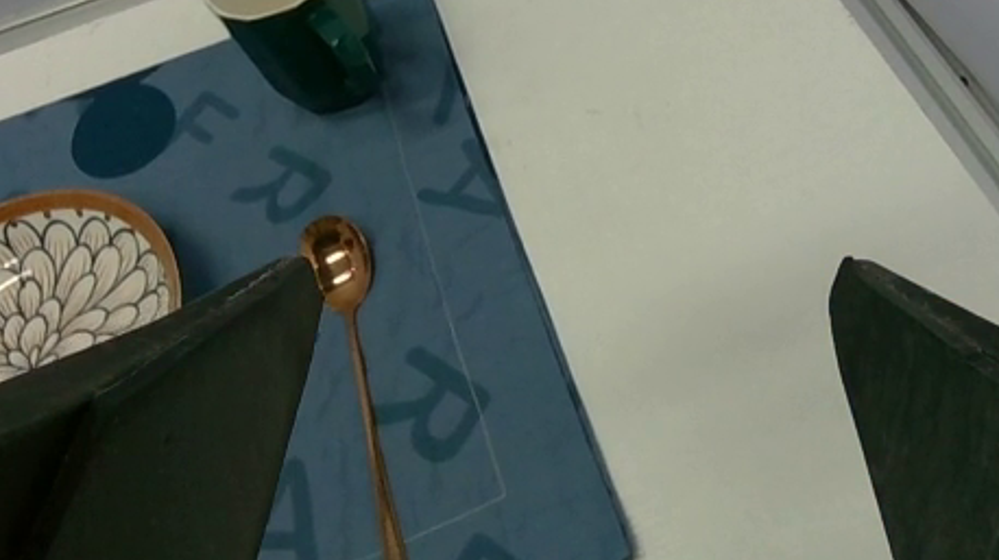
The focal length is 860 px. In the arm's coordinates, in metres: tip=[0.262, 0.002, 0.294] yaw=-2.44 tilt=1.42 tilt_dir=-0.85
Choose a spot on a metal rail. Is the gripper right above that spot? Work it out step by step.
Metal rail: at (969, 103)
Going straight down, the gripper lands at: (662, 541)
Error right in the picture ≈ 0.197 m
Error up in the picture ≈ 0.246 m
Picture right, in the arm's axes = (cos(yaw), sin(yaw)) = (cos(-2.44), sin(-2.44)) = (-0.764, -0.645)
Picture up, in the arm's axes = (-sin(yaw), cos(yaw)) = (0.645, -0.764)
Move = error right × picture right + error up × picture up = 0.197 × (-0.764, -0.645) + 0.246 × (0.645, -0.764) = (0.008, -0.315) m
New position = tip + move = (0.262, 0.002) + (0.008, -0.315) = (0.270, -0.313) m
Distance to move = √(0.008² + (-0.315)²) = 0.315 m
Lined up (within 0.02 m)? 0.315 ≥ 0.02, so no
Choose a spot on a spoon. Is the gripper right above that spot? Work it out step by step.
Spoon: at (363, 399)
Going straight down, the gripper lands at: (662, 541)
Error right in the picture ≈ -0.152 m
Error up in the picture ≈ 0.070 m
Picture right, in the arm's axes = (cos(yaw), sin(yaw)) = (cos(-2.44), sin(-2.44)) = (-0.764, -0.645)
Picture up, in the arm's axes = (-sin(yaw), cos(yaw)) = (0.645, -0.764)
Move = error right × picture right + error up × picture up = -0.152 × (-0.764, -0.645) + 0.070 × (0.645, -0.764) = (0.161, 0.045) m
New position = tip + move = (0.262, 0.002) + (0.161, 0.045) = (0.423, 0.047) m
Distance to move = √(0.161² + 0.045²) = 0.167 m
Lined up (within 0.02 m)? 0.167 ≥ 0.02, so no
